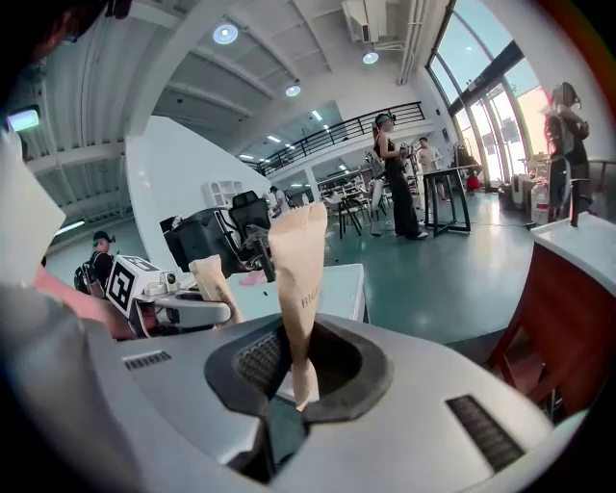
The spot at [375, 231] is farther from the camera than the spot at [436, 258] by 1.24 m.
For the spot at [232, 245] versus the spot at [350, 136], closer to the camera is the spot at [232, 245].
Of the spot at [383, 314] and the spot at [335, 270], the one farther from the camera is the spot at [383, 314].
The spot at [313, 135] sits 5.22 m from the camera.
